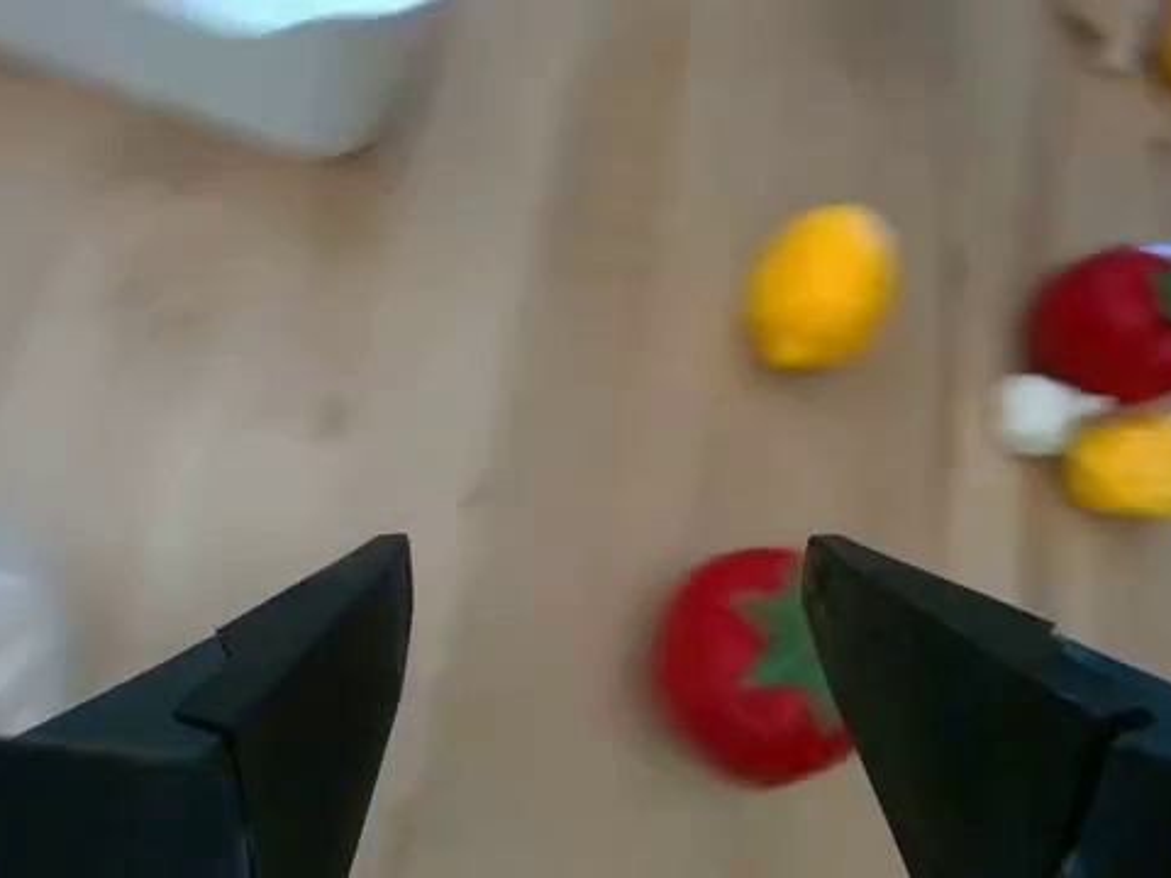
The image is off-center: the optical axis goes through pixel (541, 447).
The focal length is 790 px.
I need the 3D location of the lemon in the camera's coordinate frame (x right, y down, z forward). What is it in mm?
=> [99, -57, 276]
